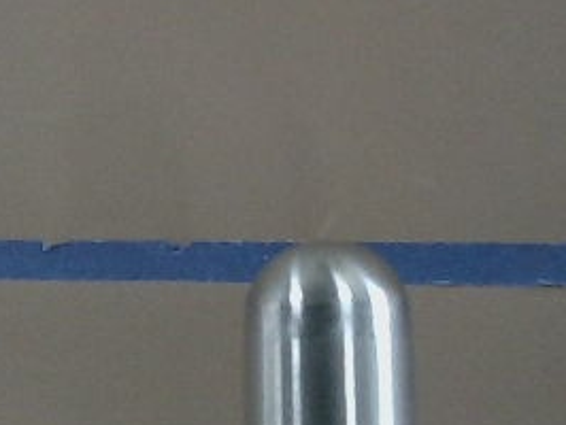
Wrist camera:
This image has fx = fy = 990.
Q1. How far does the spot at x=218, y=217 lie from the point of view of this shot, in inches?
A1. Somewhere near 9.4 in.

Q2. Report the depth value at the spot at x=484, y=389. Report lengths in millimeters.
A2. The camera is 225 mm from the spot at x=484, y=389.

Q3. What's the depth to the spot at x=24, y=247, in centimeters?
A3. Depth: 24.4 cm.

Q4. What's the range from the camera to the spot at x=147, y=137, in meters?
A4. About 0.243 m from the camera.

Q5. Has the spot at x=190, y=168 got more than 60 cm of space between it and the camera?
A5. No.

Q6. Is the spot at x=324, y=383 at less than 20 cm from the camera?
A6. Yes.

